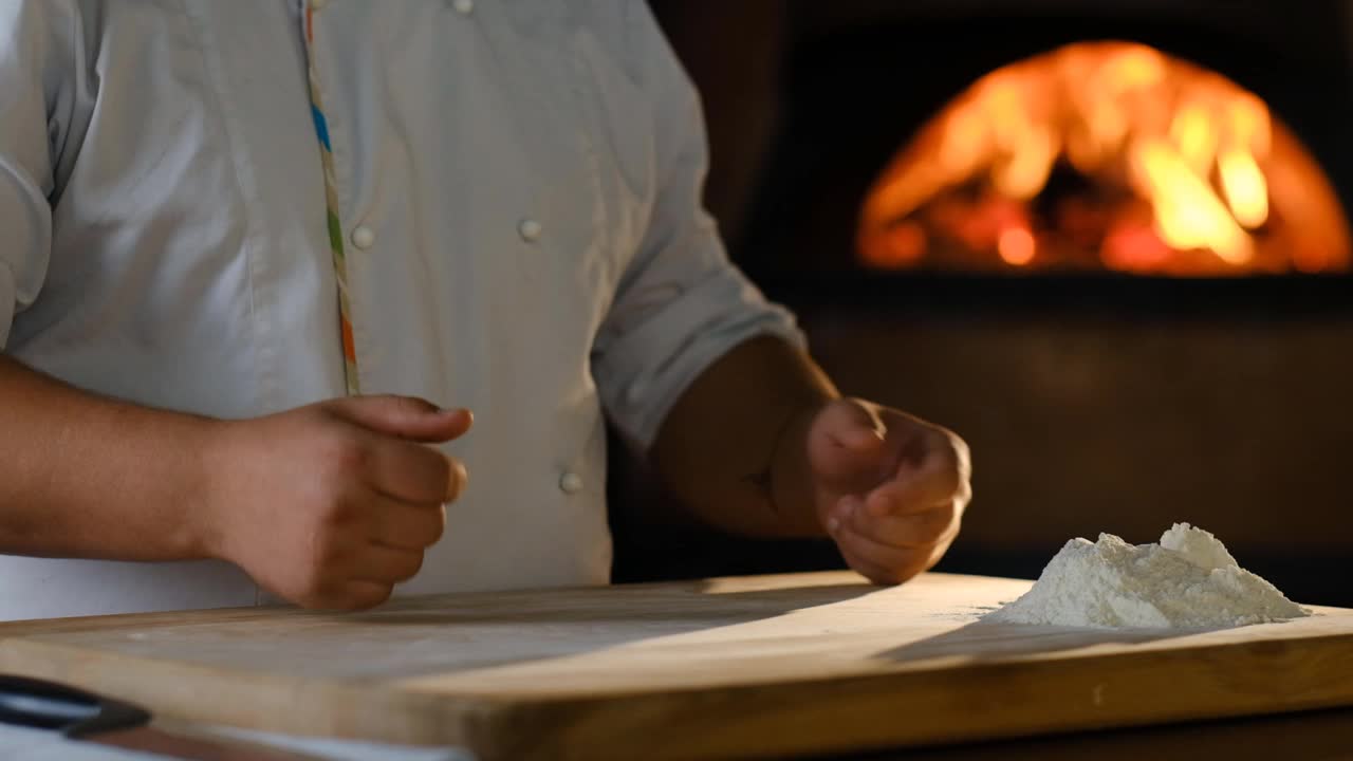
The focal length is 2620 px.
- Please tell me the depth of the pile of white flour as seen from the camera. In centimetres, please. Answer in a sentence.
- The camera is 117.9cm from the pile of white flour.
